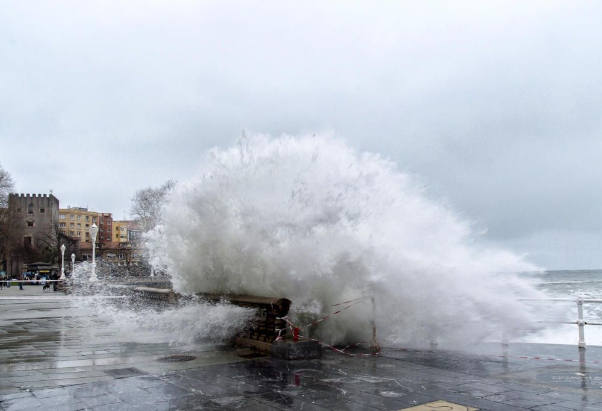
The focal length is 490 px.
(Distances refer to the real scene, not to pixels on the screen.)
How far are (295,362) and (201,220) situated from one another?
169 inches

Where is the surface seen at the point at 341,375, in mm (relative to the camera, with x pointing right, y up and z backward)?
(582, -2473, -7156)

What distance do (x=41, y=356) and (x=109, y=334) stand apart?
3074 mm

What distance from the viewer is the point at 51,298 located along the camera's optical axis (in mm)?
28750

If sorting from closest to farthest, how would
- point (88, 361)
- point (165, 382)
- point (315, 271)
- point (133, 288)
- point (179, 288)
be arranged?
point (165, 382) → point (88, 361) → point (315, 271) → point (179, 288) → point (133, 288)

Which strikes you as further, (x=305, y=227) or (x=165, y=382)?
(x=305, y=227)

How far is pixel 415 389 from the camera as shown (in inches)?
248

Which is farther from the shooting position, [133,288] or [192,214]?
[133,288]

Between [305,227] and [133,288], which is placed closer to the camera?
[305,227]

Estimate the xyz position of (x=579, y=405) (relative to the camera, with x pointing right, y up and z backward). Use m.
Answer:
(3.11, -2.23, -5.49)

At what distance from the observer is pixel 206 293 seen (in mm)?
11039

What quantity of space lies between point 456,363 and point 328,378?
2455 millimetres

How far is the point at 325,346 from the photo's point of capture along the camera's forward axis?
9938 mm

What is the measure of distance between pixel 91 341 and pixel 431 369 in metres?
7.54

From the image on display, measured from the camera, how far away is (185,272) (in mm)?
11656

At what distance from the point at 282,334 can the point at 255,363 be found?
3.32 feet

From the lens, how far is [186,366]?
7828 mm

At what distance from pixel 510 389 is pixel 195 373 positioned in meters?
4.32

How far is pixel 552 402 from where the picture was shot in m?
5.62

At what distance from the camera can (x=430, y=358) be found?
8.56m

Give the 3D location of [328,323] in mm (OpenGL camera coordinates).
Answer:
(585, -2459, -10281)

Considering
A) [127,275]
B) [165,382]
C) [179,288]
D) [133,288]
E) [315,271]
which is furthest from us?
[127,275]

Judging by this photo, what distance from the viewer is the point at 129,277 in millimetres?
52375
